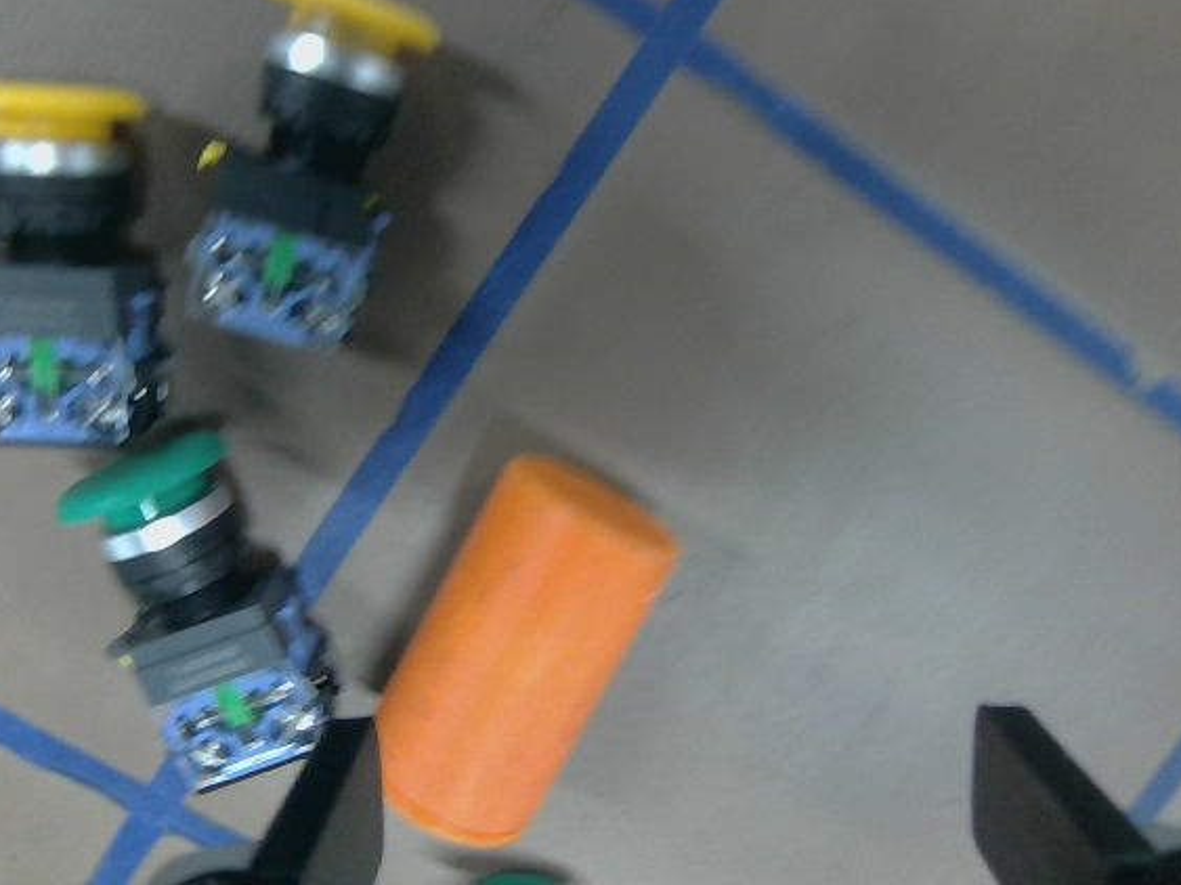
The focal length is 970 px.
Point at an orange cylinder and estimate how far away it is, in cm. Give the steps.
Position in the image: (561, 569)
Edges: (431, 610), (597, 701)
Span in the image = √((597 − 431)² + (701 − 610)²) = 189 px
Real span ≈ 4.3 cm
Depth = focal length × real span ÷ span in the image = 970 × 4.3 ÷ 189 = 22.1 cm
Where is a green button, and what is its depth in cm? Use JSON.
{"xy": [141, 487], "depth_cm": 21.2}
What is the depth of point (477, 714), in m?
0.215
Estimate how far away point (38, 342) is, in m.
0.209
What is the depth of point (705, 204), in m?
0.247
